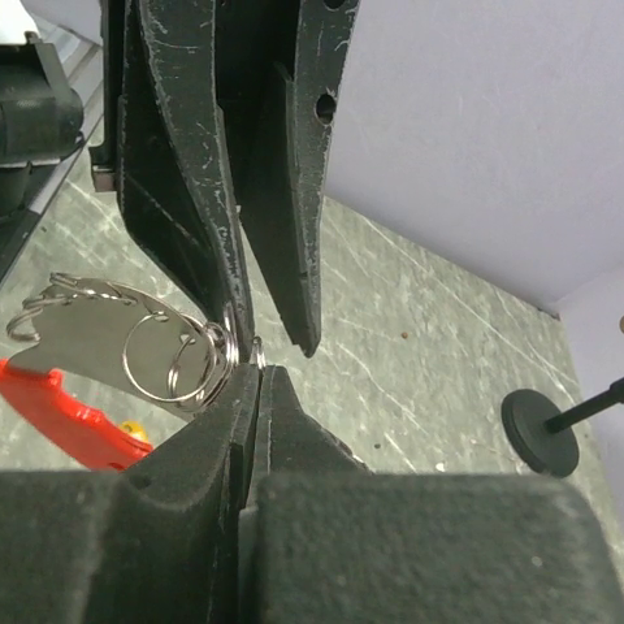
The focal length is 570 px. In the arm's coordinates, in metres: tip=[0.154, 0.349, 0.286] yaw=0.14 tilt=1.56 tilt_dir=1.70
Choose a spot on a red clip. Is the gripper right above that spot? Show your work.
Red clip: at (76, 425)
Going straight down, the gripper lands at: (47, 593)
Gap right in the picture ≈ -0.036 m, after correcting for the viewing angle (in raw pixels, the point is right of the landing spot)
Gap up in the picture ≈ -0.001 m
Picture right, in the arm's axes = (cos(yaw), sin(yaw)) = (cos(0.14), sin(0.14)) = (0.990, 0.140)
Picture up, in the arm's axes = (-sin(yaw), cos(yaw)) = (-0.140, 0.990)
Move = gap right × picture right + gap up × picture up = -0.036 × (0.990, 0.140) + (-0.001) × (-0.140, 0.990) = (-0.035, -0.006) m
Goal = tip + move = (0.154, 0.349) + (-0.035, -0.006) = (0.119, 0.343) m
Distance to move = √((-0.035)² + (-0.006)²) = 0.036 m
Lined up (within 0.02 m)? 0.036 ≥ 0.02, so no
